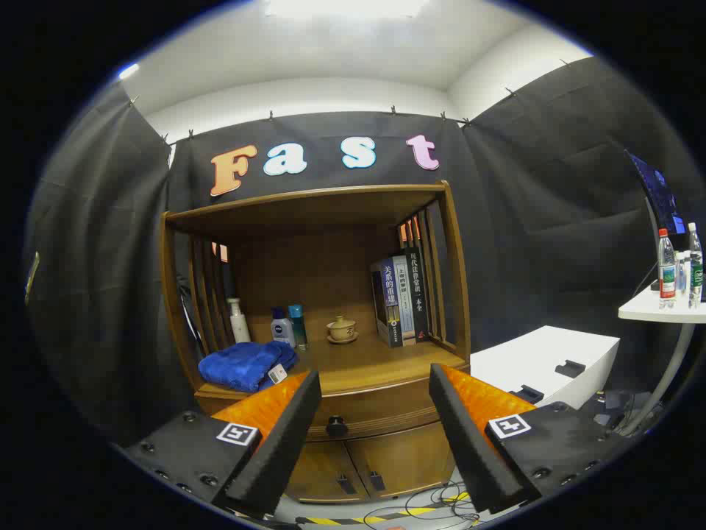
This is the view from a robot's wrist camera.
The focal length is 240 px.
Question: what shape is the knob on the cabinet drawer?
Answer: It's a rounded knob.

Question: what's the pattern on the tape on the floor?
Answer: yellow and black stripes

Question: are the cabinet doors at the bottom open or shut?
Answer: shut

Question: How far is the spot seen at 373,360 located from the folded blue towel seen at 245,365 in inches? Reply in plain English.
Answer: Going straight from the spot seen at 373,360 to the folded blue towel seen at 245,365 covers 10.9 inches.

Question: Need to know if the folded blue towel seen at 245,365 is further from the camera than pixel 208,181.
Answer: no

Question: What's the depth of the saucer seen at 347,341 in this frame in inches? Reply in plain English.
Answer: Along the camera's viewing axis, the saucer seen at 347,341 is 25.7 inches out.

